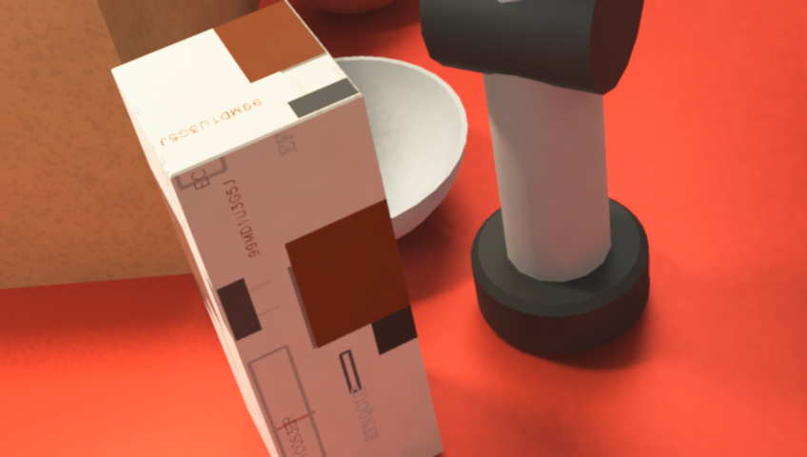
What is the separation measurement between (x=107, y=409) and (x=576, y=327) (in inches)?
9.09

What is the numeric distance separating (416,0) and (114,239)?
0.278m

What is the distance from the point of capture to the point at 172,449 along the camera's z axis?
57.2 centimetres

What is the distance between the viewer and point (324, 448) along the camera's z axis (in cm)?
50.8

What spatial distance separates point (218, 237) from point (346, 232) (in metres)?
0.049

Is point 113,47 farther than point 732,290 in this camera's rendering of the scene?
No

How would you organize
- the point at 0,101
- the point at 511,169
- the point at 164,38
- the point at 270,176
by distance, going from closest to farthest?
1. the point at 270,176
2. the point at 511,169
3. the point at 0,101
4. the point at 164,38

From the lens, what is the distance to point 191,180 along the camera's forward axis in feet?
1.295

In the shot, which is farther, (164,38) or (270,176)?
(164,38)

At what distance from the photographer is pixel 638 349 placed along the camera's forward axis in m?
0.571

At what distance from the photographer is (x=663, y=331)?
0.576 m

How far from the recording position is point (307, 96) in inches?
16.08

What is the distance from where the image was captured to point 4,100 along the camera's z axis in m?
0.574

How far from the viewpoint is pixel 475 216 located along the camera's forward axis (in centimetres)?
65.1

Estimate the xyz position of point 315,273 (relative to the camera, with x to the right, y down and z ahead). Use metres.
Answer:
(-0.032, 0.016, 0.445)

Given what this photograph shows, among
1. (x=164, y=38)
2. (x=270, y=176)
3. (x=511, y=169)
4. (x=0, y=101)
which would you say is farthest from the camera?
(x=164, y=38)

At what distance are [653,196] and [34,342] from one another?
33.2cm

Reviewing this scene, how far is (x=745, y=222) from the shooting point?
618 mm

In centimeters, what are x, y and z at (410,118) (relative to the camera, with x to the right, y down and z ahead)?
(0.4, -6.2, 68.7)

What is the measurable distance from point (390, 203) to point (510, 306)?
127 millimetres

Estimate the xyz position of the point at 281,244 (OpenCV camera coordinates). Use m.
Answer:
(-0.043, 0.006, 0.429)

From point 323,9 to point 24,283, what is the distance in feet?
0.858
